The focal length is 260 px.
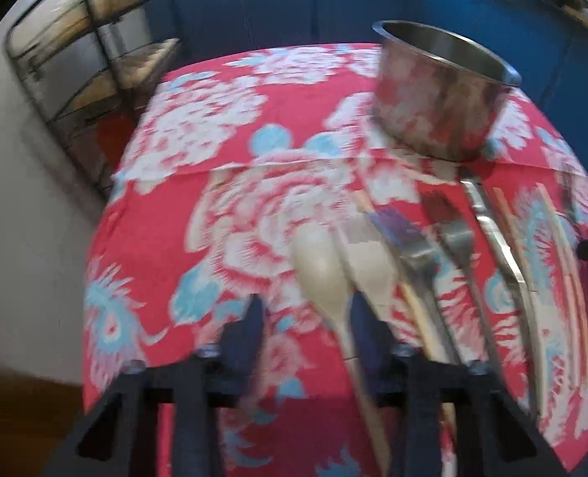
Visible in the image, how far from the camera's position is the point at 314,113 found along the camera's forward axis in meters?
0.21

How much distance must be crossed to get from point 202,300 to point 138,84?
18.34 inches

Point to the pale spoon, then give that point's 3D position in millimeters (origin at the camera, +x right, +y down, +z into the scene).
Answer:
(330, 290), at (18, 26, 125)

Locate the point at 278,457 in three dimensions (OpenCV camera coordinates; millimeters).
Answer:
(-9, 105, 91)

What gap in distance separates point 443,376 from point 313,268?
8.4 cm

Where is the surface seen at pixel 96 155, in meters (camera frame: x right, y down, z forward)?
(-0.513, -0.213, 0.498)

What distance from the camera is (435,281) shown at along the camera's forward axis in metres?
0.13

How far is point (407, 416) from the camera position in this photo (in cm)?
4.8

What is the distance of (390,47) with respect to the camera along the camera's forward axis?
12.7 centimetres

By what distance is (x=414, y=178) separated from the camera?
0.536 feet

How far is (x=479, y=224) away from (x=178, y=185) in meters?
0.22

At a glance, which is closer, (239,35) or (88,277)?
(88,277)

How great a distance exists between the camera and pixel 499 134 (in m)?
0.19

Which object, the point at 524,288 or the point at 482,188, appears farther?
the point at 482,188

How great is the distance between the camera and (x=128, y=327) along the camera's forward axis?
0.13m

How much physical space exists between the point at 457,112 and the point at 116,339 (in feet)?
0.86

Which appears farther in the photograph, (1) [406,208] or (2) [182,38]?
(2) [182,38]

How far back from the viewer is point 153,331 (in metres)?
0.13
